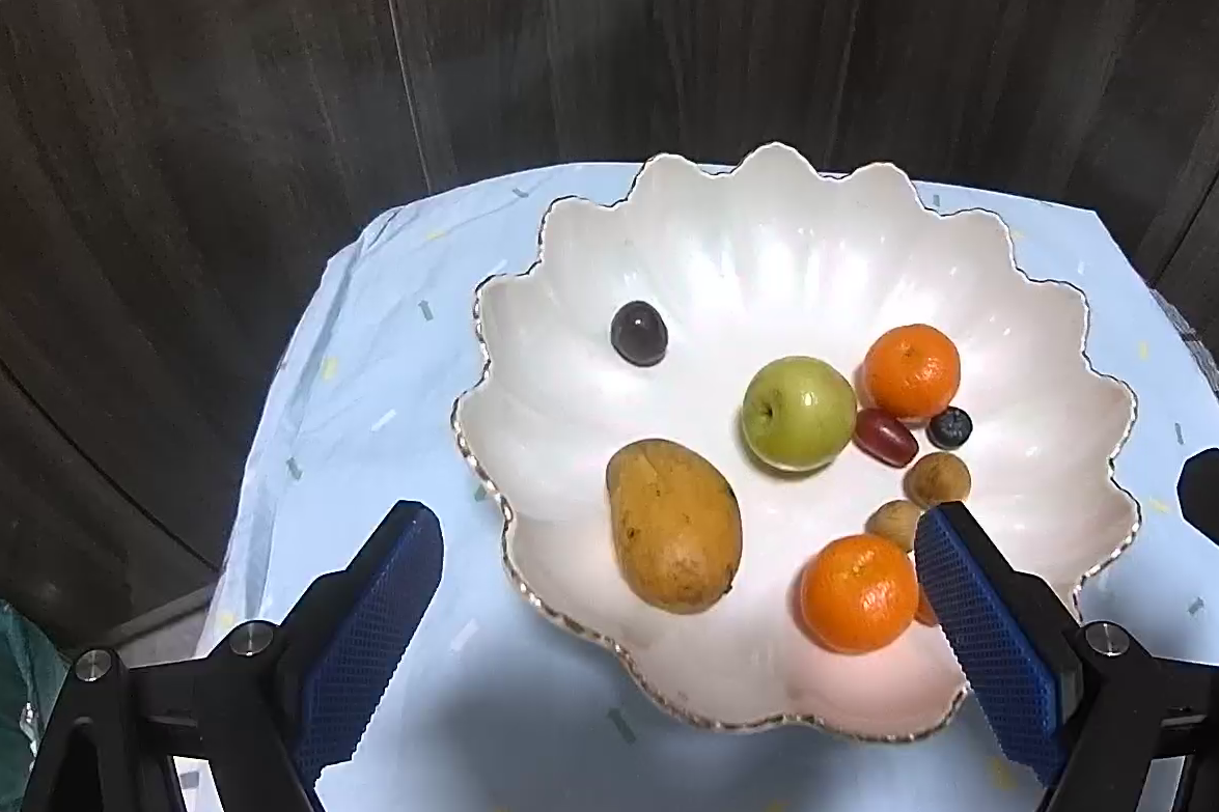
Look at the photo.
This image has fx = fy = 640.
Q: Any idea how wide the mango is? Measure in cm. Reply in plain English.
A: The span of the mango from edge to edge is 4.7 centimeters.
Q: Say the depth of the mango. Measure in cm. Reply in plain English.
A: The distance from the camera to the mango comes out to 21.6 centimeters.
Q: How far is the bowl near (1049, 291) located from the mango near (674, 525)? Measure in cm. Reply in plain English.
A: Measured point to point, the bowl and the mango are 21.4 centimeters apart.
